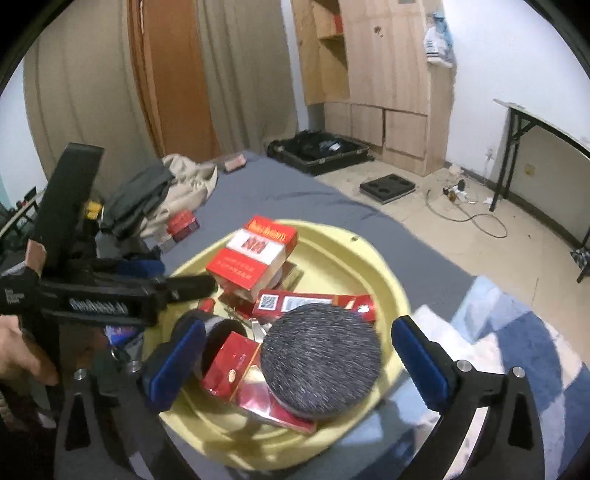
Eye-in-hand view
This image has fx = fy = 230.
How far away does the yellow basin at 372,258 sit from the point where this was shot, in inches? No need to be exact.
Somewhere near 8 in.
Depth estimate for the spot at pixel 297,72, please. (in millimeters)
Depth: 1567 mm.
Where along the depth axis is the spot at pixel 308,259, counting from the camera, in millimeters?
260 mm from the camera.
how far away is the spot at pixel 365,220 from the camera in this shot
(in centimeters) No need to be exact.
Looks like 31 cm.
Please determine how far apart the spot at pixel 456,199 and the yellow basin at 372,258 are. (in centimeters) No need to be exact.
133 cm
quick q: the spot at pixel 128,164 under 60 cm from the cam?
no
